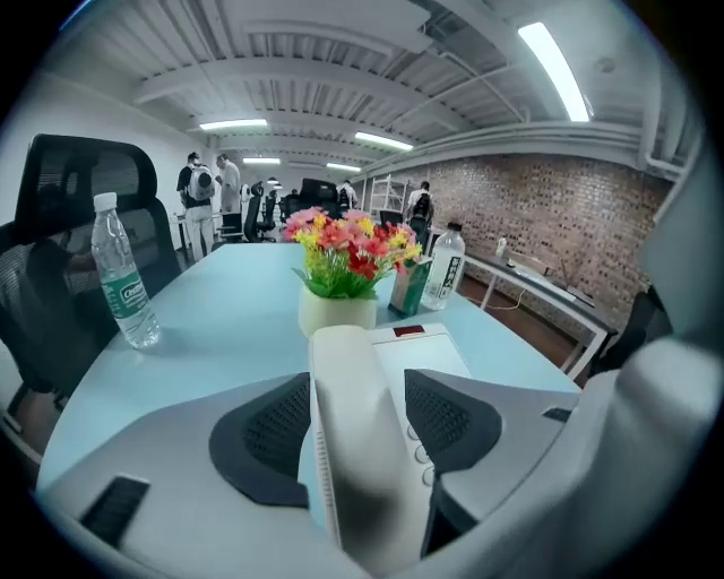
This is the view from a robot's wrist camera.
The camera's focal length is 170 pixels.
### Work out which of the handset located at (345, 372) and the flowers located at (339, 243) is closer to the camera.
the handset

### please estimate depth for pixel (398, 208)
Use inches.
177.8 inches

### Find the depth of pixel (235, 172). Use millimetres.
1642 millimetres

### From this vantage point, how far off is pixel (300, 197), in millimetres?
1081 millimetres

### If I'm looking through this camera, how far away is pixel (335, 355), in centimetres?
12.8 centimetres

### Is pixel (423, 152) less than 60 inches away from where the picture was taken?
no

